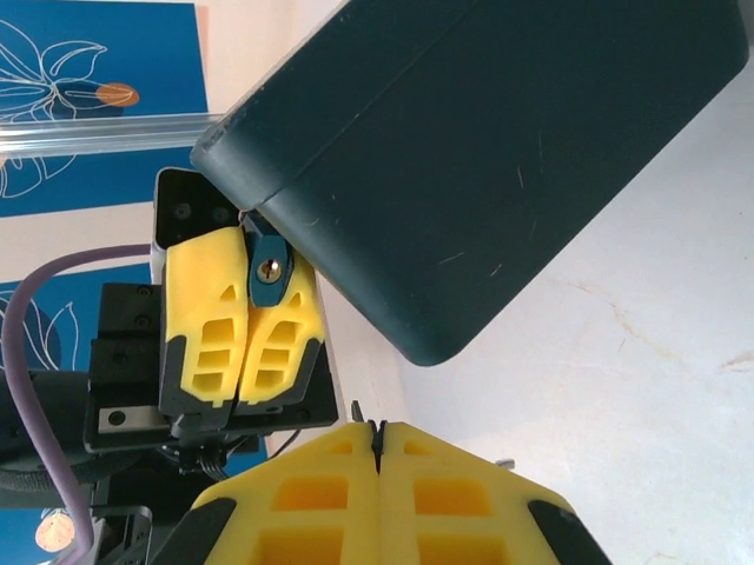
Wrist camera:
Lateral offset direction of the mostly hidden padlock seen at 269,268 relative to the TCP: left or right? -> Left.
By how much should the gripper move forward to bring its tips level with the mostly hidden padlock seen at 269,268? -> 0.060 meters.
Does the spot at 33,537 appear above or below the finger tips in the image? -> Below.
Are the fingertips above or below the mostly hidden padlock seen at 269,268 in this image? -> Below.
